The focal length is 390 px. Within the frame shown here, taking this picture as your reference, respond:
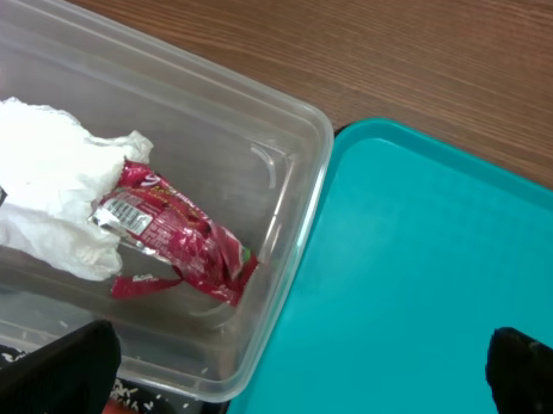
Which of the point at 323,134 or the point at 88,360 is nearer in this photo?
the point at 88,360

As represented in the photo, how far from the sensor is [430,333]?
13.43 inches

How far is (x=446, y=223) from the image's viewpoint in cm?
34.6

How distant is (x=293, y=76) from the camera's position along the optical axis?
13.41 inches

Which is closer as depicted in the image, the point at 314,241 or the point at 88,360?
the point at 88,360

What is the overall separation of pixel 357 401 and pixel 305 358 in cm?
6.1

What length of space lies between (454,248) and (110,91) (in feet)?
1.071

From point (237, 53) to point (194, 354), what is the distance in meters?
0.254

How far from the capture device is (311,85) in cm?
34.2

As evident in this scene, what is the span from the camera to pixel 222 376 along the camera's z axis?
0.238 meters

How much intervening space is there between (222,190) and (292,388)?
177 mm

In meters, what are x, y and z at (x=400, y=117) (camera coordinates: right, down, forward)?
(0.114, -0.082, 0.348)

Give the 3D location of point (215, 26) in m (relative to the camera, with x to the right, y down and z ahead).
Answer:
(-0.052, -0.155, 0.337)

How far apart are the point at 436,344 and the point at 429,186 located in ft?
0.469

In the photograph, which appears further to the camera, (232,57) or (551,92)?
(551,92)

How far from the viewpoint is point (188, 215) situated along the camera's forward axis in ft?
0.884

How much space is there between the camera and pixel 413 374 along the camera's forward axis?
1.110 feet

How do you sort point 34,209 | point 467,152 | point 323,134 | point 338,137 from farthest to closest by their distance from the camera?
point 467,152
point 338,137
point 34,209
point 323,134

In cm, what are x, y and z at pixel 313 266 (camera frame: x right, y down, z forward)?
(3.2, 5.1, 33.4)

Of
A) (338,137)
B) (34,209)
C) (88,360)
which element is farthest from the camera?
(338,137)

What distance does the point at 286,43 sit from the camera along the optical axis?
1.120ft

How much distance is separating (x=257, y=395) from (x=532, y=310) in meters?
0.266

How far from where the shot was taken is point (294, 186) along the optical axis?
33.0 cm
